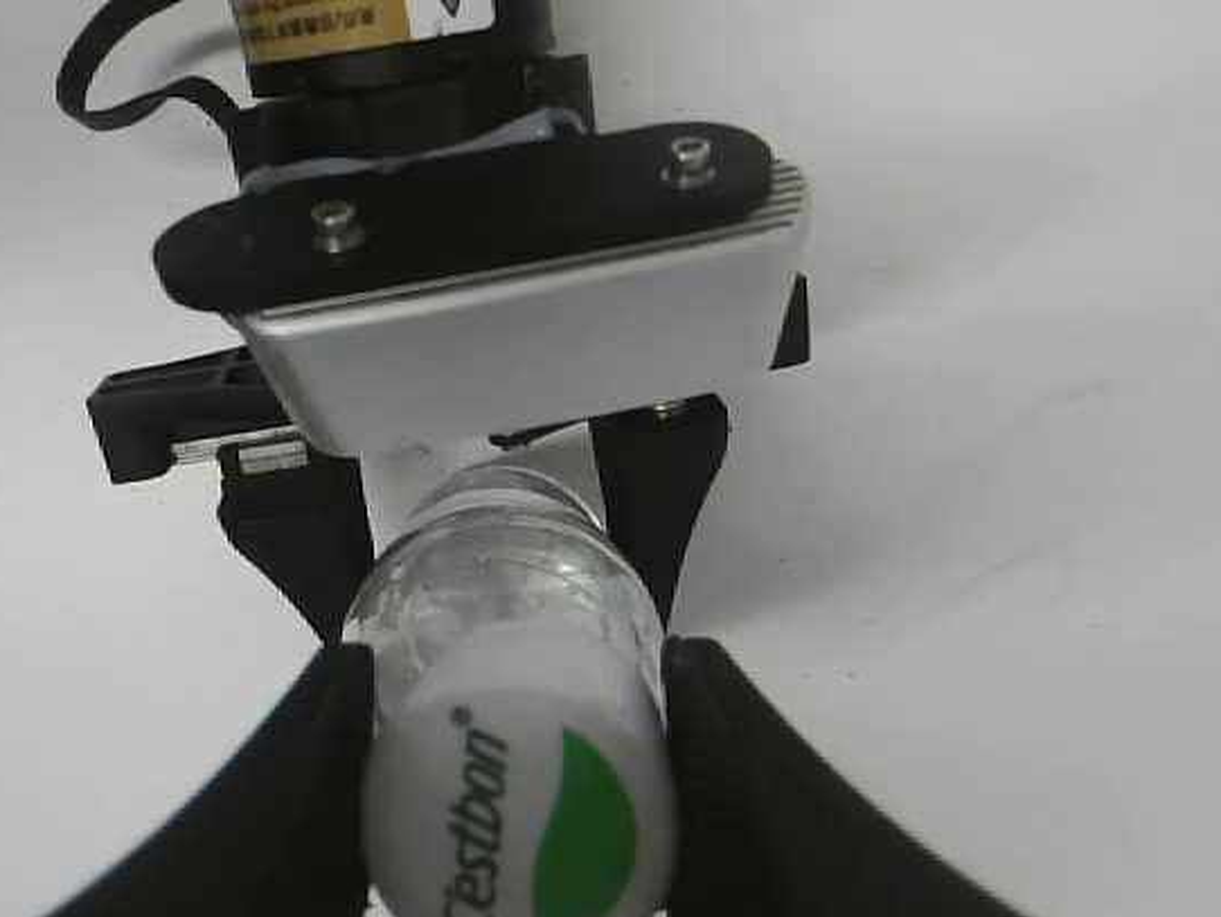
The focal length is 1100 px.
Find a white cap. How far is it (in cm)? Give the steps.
Position in the image: (519, 828)
Edge pixels: (366, 799), (672, 799)
Size in pixels = 672 − 366 = 306 px
Real size ≈ 2.9 cm
Distance from the camera = focal length × real size / size in pixels = 1100 × 2.9 / 306 = 10.4 cm
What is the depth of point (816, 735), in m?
0.299
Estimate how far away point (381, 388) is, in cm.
13.9
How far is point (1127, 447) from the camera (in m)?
0.288
